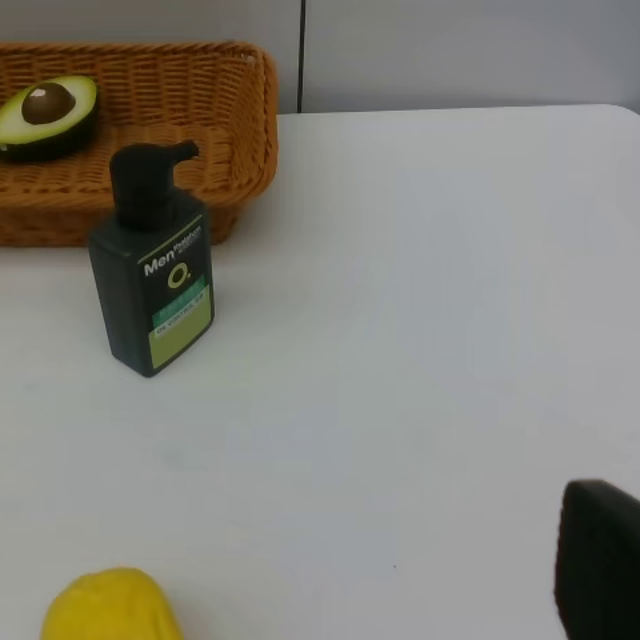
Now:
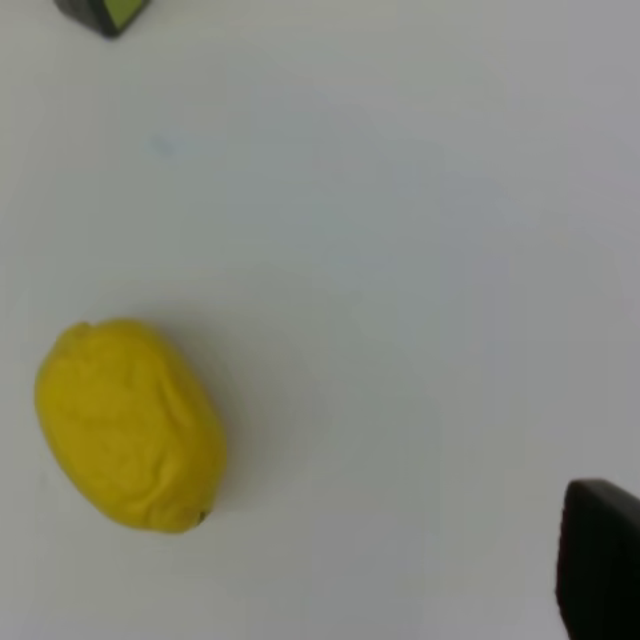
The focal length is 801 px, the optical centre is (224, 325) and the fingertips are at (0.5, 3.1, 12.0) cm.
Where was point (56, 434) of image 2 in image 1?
out of view
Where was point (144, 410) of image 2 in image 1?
[141, 632]
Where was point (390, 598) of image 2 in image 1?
out of view
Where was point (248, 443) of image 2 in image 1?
out of view
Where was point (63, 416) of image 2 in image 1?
[69, 633]
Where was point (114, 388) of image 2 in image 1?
[116, 615]
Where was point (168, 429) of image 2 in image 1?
out of view
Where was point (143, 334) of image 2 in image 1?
[145, 578]
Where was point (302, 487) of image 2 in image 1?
out of view
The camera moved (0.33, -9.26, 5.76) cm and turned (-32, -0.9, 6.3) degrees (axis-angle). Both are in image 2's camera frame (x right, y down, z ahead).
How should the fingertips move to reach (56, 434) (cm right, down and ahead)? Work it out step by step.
Same point in image 1: out of view, so can't triangulate
Depth ≈ 28.2 cm
Right of the camera = (x - centre x) × depth / focal length = (56 - 224) × 28.2 / 801 = -5.9 cm
Down from the camera = (y - centre y) × depth / focal length = (434 - 325) × 28.2 / 801 = 3.8 cm
From the fingertips = (right, down, depth) - fingertips = (-5.9, 3.8, 28.2) - (0.5, 3.1, 12.0) = (-6.4, 0.7, 16.2) cm
Would the fingertips close on that exact spot? no
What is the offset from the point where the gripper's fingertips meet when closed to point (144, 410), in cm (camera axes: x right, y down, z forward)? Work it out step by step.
Same point in image 1: (141, 632)
Lens distortion: small
Without the rotation = (141, 632) rotated by (32, 0.9, -6.3) degrees = (166, 176)
Shift in y = 176 - 410 = -234 px
Pixels from centre = 176 - 325 = -149 px
Depth = (focal length × move down - pixels from centre × move ahead) / shift = (801 × (-9.26) - (-149) × 5.76) / (-234) = (-7417.26 - (-858.24)) / (-234) = -6559.02 / (-234) = 28.0 cm
Right of the camera = (x - centre x) × depth / focal length = (144 - 224) × 28.0 / 801 = -2.8 cm
Down from the camera = (y - centre y) × depth / focal length = (410 - 325) × 28.0 / 801 = 3.0 cm
From the fingertips = (right, down, depth) - fingertips = (-2.8, 3.0, 28.0) - (0.5, 3.1, 12.0) = (-3.3, -0.1, 16.0) cm
Would the fingertips close on that exact spot? no
